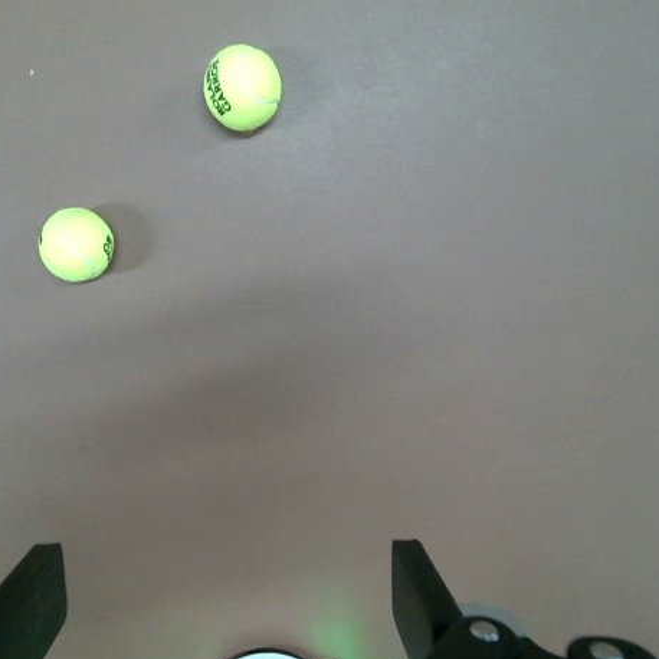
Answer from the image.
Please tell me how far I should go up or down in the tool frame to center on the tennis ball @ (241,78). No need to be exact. 25cm up
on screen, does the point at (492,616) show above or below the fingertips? below
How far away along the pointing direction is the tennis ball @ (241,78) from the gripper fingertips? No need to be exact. approx. 33cm
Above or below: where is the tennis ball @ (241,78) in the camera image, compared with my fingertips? above
